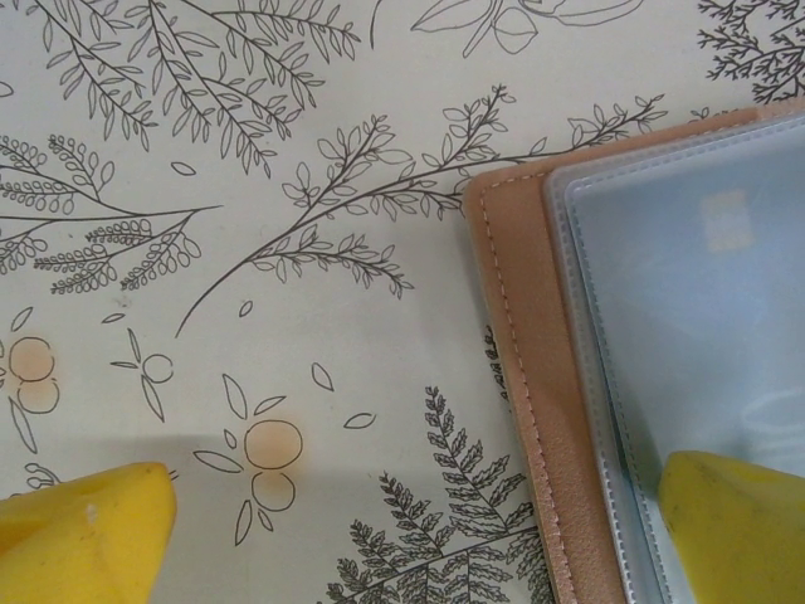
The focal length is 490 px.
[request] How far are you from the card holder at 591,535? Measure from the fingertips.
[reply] 0.039m.
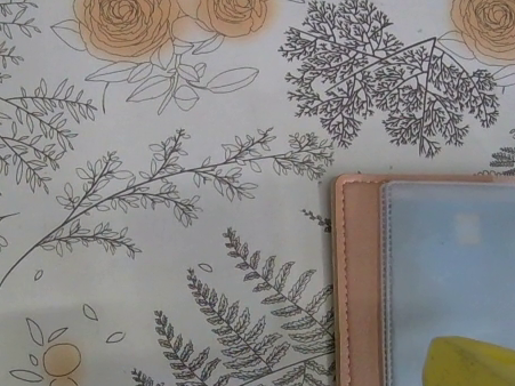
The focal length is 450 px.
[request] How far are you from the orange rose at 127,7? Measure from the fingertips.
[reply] 0.136m.
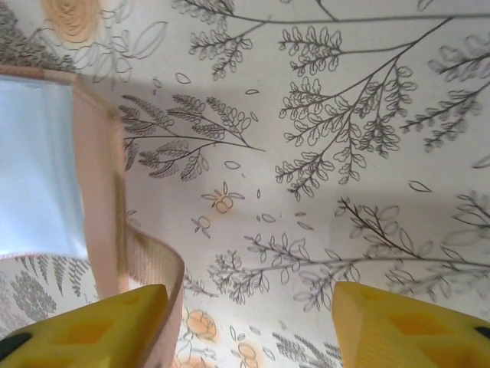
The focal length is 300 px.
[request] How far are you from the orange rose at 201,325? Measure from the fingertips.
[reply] 0.069m.
